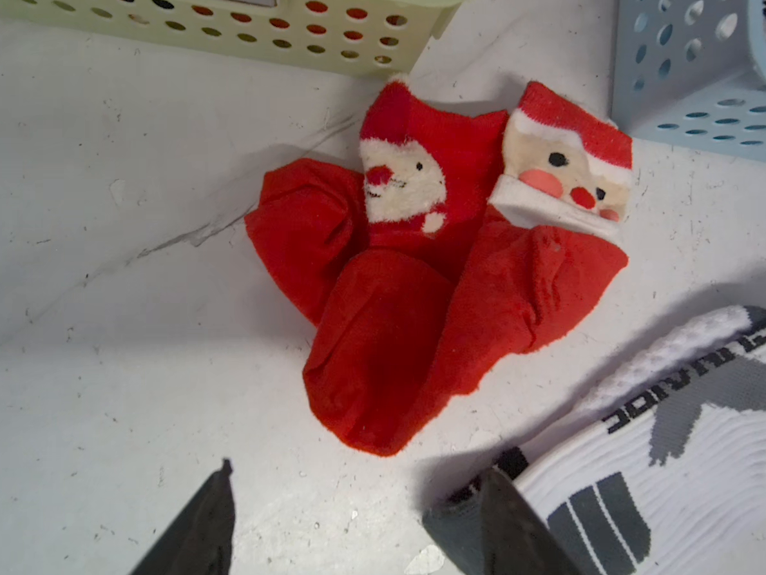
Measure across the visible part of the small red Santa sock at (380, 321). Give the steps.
True size ≈ 13.7 cm
Opposite edges: (344, 442), (443, 111)
Size in the image = sqrt((443 - 344)^2 + (442 - 111)^2) = 345 px
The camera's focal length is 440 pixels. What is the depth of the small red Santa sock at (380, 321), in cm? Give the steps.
Distance = focal length * true size / size in the image = 440 * 13.7 / 345 = 17.5 cm
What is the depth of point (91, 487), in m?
0.183
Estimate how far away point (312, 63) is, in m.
0.202
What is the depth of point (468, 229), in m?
0.192
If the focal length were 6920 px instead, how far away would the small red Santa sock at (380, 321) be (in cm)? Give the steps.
Distance = focal length * true size / size in the image = 6920 * 13.7 / 345 = 274.8 cm
